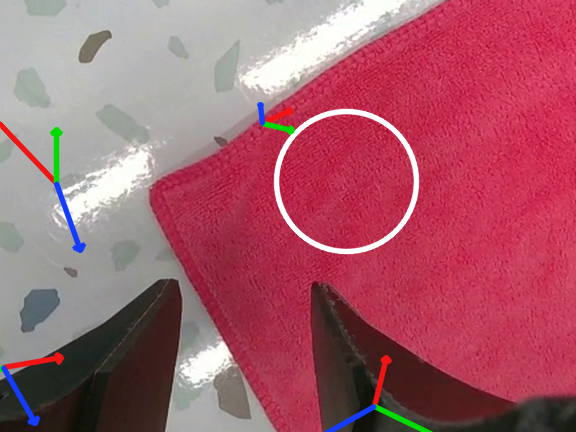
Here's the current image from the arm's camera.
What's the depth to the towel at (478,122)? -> 19.2 cm.
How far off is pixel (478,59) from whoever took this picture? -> 18.8 cm.
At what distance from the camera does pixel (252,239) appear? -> 19.1 cm.
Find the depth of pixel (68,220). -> 18.3 cm.
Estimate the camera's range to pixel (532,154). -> 19.7 cm.
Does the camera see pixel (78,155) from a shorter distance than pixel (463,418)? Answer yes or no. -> No.
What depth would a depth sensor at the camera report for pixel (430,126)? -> 19.0 cm.
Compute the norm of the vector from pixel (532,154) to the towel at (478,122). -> 2.5 cm.
